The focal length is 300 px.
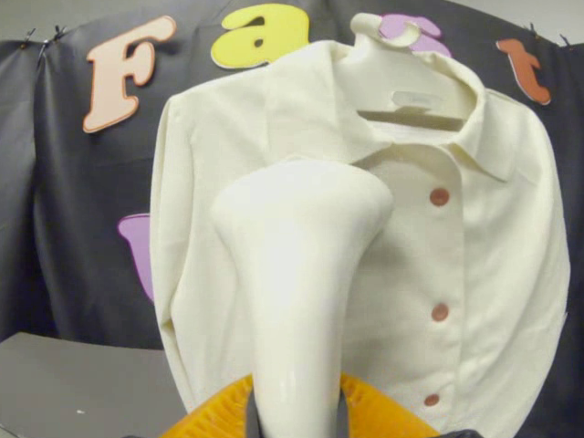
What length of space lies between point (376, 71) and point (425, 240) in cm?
16.5

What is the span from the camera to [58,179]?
1.872 ft

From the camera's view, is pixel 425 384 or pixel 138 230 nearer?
pixel 425 384

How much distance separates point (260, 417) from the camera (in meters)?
0.089

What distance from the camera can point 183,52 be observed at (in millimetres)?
566

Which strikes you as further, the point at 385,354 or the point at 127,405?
the point at 127,405

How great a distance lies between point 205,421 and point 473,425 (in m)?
0.275

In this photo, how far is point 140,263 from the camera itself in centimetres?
62.1

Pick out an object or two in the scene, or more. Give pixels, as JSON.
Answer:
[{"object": "single white hanger", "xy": [391, 46]}]

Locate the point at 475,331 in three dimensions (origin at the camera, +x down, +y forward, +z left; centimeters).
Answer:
(10.1, 19.3, -15.0)

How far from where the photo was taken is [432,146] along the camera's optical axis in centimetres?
19.5

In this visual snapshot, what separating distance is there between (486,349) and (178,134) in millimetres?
325

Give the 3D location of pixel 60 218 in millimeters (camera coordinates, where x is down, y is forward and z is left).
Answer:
(-23, 582, 575)

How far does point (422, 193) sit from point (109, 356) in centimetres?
51.7

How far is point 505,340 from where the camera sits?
0.633ft

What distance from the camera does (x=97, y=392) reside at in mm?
275

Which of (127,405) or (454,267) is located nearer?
(454,267)

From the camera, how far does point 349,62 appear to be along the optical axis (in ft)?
0.717
